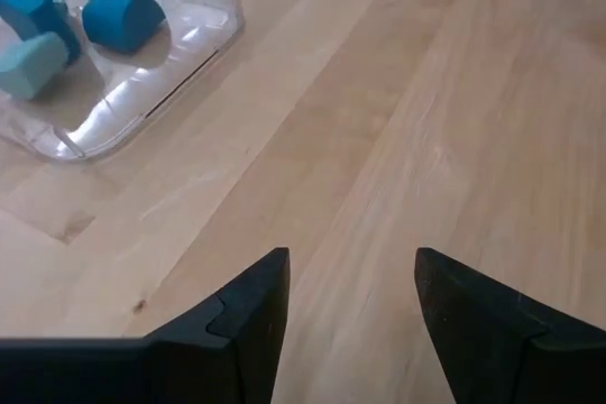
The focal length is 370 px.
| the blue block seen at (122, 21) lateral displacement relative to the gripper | 121 millimeters left |
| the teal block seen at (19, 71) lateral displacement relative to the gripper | 161 millimeters left |
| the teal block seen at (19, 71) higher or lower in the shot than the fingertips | higher |
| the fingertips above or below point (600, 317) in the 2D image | above |
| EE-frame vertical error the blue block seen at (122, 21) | 84 millimeters up |
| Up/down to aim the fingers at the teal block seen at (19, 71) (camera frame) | up |
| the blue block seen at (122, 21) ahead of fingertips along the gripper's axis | 134 millimeters |
